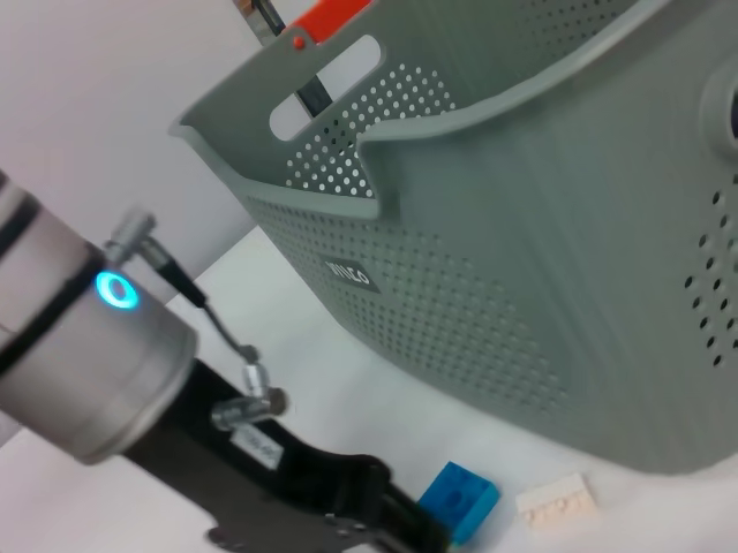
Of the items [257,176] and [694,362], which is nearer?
[694,362]

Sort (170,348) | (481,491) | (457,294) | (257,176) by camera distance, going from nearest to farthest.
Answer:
(170,348)
(457,294)
(481,491)
(257,176)

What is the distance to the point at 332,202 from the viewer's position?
0.304 metres

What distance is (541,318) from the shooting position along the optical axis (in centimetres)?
25.3

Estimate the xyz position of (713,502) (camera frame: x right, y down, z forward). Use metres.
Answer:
(0.134, 0.089, 0.281)

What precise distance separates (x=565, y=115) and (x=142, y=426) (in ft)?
0.561

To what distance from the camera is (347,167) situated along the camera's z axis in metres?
0.538

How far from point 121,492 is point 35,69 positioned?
16.15 inches

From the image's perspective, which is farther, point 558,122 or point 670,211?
point 670,211

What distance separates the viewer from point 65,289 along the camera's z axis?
23.1 centimetres

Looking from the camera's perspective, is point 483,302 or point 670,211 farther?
point 483,302

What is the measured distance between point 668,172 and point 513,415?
0.164m

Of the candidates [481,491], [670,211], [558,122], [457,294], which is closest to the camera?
[558,122]

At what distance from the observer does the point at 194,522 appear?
452 mm

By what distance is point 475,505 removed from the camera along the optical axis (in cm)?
32.8

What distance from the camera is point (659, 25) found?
189mm

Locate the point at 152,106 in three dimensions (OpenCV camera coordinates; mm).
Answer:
(-232, -182, 733)

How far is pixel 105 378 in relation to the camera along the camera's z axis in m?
0.237

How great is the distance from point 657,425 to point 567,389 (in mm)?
35

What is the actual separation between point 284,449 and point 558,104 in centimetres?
16.6

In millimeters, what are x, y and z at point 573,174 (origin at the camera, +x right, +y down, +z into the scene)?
(57, -31, 203)

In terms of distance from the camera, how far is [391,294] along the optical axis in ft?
1.117

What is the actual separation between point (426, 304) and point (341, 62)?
0.597m
